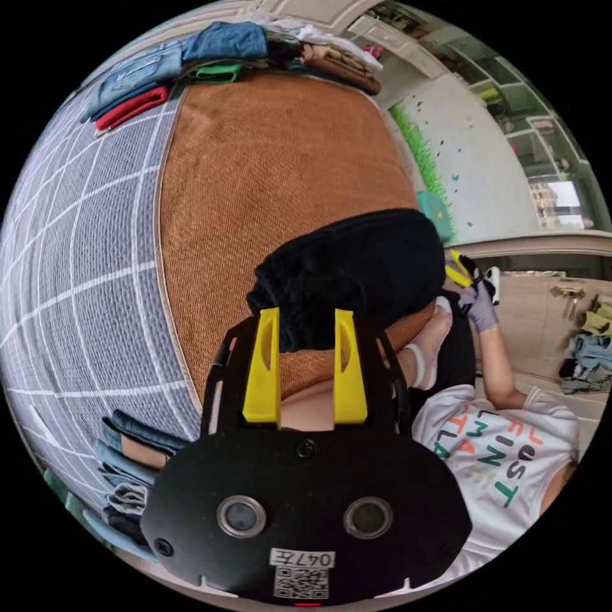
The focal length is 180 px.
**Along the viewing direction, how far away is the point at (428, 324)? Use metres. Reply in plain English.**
From where the picture was taken, the point at (428, 324) is about 0.478 metres away.

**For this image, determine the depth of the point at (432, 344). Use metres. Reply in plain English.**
The estimated depth of the point at (432, 344) from the camera is 0.435 metres.

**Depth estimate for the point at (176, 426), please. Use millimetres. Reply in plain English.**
The point at (176, 426) has a depth from the camera of 258 millimetres.

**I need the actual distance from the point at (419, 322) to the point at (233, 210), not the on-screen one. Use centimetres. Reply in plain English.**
The point at (419, 322) and the point at (233, 210) sit about 56.3 centimetres from each other.

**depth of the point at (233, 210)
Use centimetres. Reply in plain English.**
The point at (233, 210) sits 29.3 centimetres from the camera.

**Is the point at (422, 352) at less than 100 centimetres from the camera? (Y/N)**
Y

